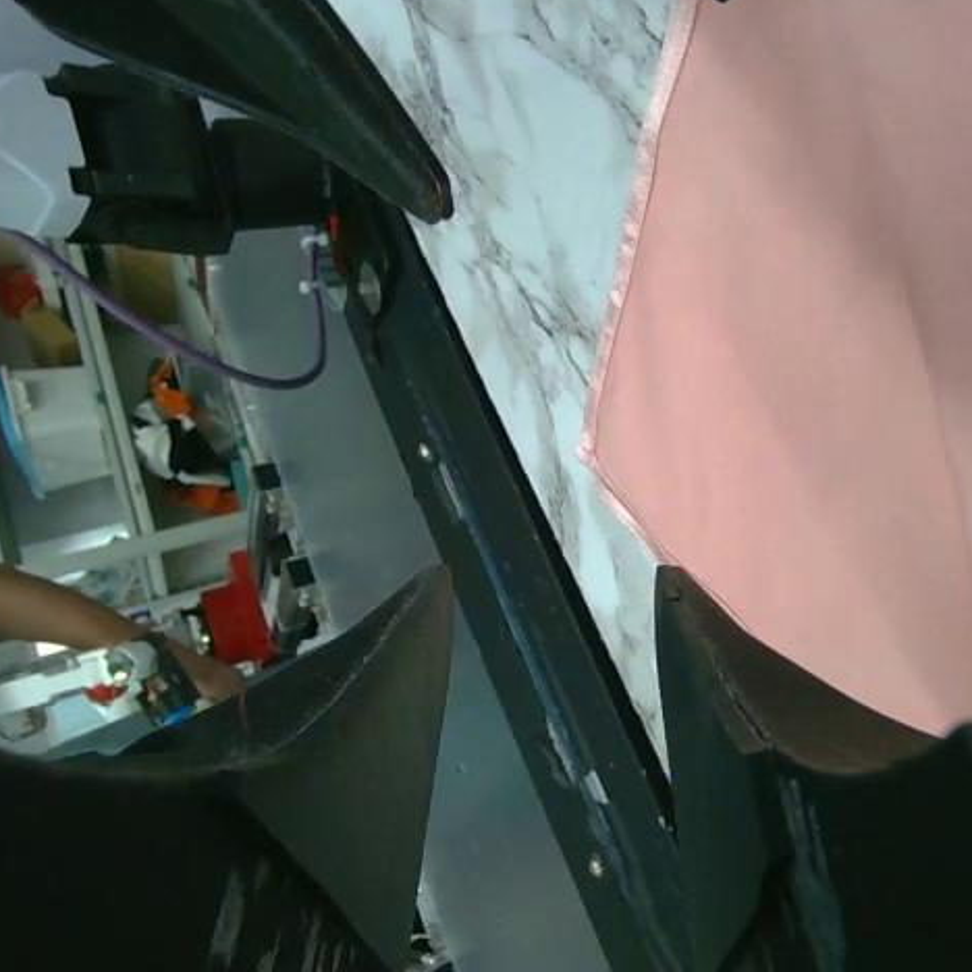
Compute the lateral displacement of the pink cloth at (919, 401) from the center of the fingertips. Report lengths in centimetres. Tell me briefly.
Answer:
Should be 8.4 centimeters to the right.
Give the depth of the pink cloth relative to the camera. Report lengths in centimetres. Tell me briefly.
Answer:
18.9 centimeters from the camera.
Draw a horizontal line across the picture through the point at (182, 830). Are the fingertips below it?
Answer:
No.
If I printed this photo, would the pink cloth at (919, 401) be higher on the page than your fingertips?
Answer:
Yes.
